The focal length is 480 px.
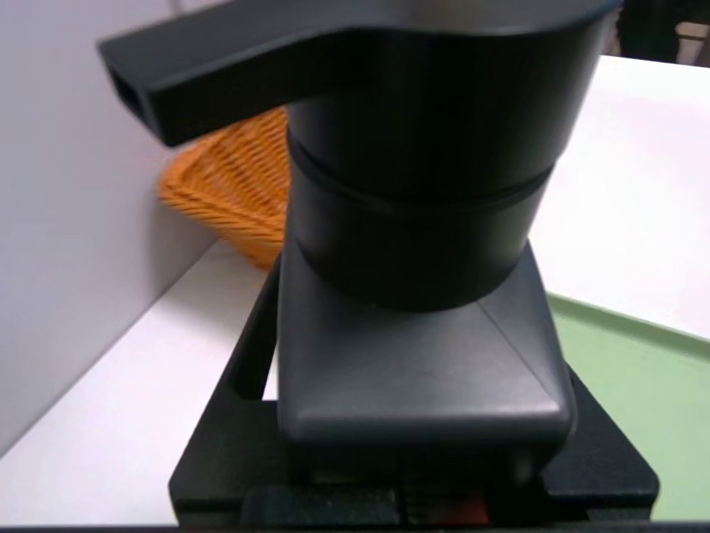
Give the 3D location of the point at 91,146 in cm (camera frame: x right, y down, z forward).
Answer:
(-15.7, -7.1, 27.7)

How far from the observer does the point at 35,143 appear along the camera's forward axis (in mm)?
249

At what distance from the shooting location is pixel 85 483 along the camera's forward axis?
279 mm

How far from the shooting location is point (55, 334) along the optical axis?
294 millimetres

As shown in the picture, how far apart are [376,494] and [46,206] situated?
27.4cm

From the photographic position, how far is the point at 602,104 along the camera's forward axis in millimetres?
495

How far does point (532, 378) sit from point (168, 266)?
1.103ft

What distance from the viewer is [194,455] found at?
0.08 m

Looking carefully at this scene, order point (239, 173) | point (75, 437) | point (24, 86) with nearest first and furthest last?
point (24, 86) → point (75, 437) → point (239, 173)

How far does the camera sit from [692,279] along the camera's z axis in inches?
13.27

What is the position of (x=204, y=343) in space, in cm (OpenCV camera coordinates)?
(-10.9, 5.5, 34.0)

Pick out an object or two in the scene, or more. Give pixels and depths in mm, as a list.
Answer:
- pump bottle [419,184]: 57 mm

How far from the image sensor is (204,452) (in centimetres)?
7.6

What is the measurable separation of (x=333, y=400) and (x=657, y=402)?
0.931 feet

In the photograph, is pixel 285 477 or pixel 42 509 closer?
pixel 285 477

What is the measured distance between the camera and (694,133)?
447 millimetres

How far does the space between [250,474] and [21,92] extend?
0.26 m

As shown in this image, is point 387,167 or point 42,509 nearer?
point 387,167
